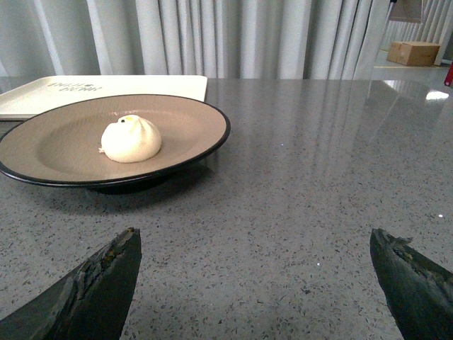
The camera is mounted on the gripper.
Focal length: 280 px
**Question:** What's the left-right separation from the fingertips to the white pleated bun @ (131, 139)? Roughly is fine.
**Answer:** 10 centimetres left.

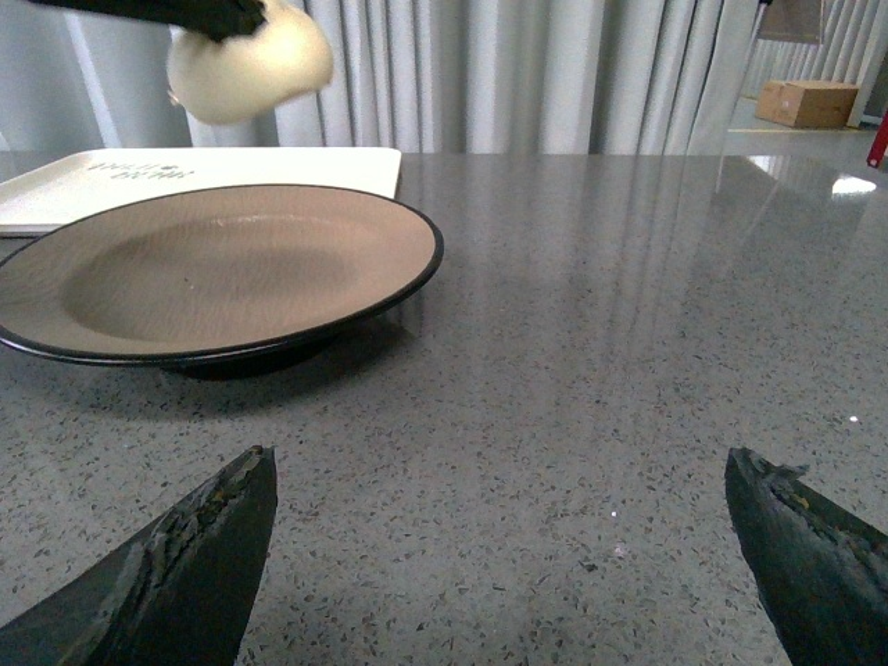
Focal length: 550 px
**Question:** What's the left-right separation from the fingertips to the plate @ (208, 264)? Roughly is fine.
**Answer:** 16 centimetres left.

